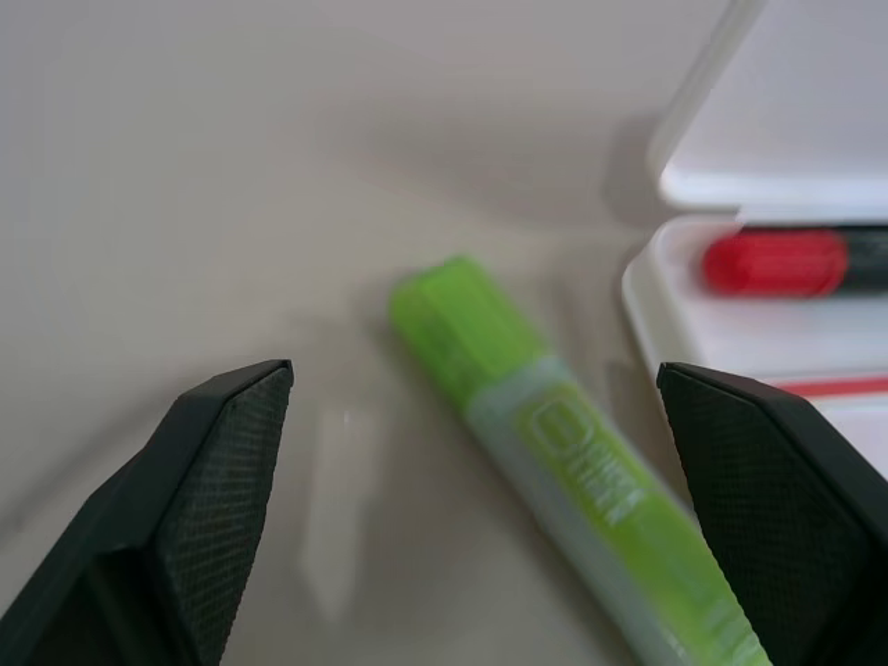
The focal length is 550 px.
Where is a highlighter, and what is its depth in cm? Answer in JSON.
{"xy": [557, 444], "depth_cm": 11.7}
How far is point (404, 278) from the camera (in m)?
0.14
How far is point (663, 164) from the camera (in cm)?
15.2
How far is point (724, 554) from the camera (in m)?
0.08
